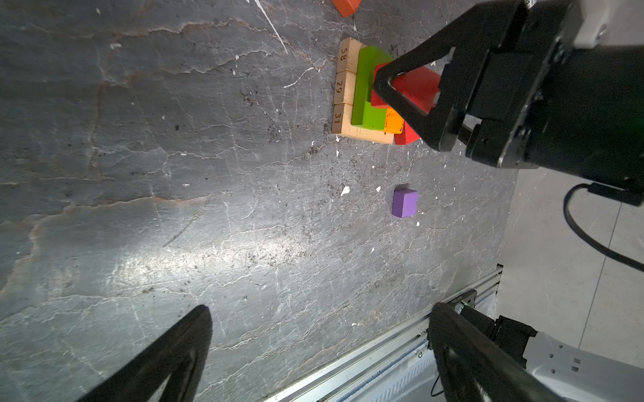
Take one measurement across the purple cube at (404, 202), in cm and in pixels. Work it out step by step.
Actual size ≈ 3.3 cm
Opposite edges: (403, 217), (406, 189)
Size in the image = √((406 - 403)² + (217 - 189)²) = 28 px
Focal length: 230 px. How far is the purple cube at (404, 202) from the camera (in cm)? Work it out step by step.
Depth = focal length · actual size / size in the image = 230 · 3.3 / 28 = 27.1 cm
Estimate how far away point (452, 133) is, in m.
0.125
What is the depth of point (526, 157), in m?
0.124
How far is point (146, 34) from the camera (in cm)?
12.4
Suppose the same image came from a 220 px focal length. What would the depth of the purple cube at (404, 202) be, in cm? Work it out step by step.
Depth = focal length · actual size / size in the image = 220 · 3.3 / 28 = 25.9 cm
